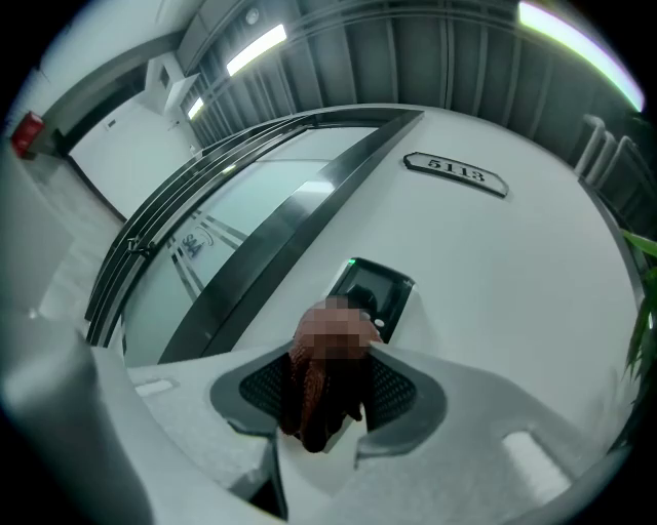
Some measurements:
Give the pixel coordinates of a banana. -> I can't see the banana here.
Where in the image do you see the room number plate, and how far from the camera (in metres)? -> (455, 172), 0.277 m
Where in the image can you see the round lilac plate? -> This photo doesn't show any round lilac plate.
If I'm looking through this camera, how far away is the point at (342, 197)? -> 0.263 m
